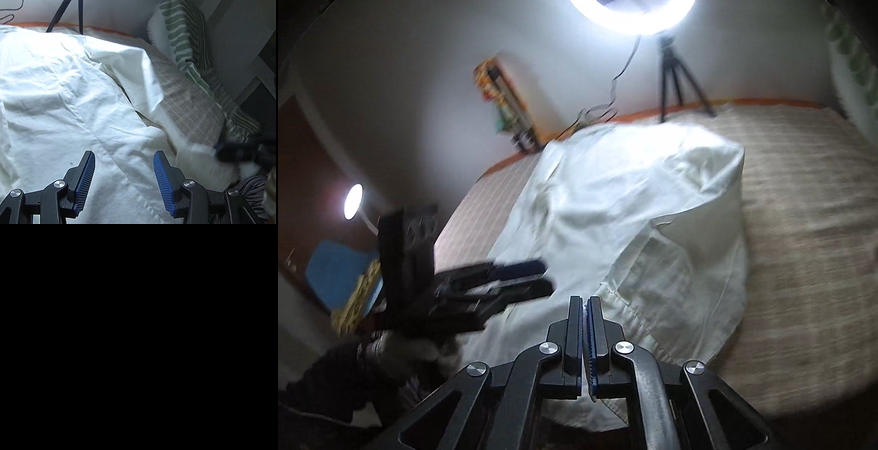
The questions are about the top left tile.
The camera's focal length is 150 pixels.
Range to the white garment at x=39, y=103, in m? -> The white garment at x=39, y=103 sits 0.18 m from the camera.
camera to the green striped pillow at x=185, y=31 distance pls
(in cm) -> The green striped pillow at x=185, y=31 lies at roughly 69 cm from the camera.
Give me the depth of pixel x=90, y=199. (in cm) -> In camera coordinates, pixel x=90, y=199 has a depth of 13 cm.
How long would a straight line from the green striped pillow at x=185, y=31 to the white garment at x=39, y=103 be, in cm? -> distance from the green striped pillow at x=185, y=31 to the white garment at x=39, y=103 is roughly 76 cm
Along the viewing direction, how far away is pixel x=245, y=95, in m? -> Along the camera's viewing axis, pixel x=245, y=95 is 1.33 m out.
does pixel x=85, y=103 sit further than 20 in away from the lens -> No
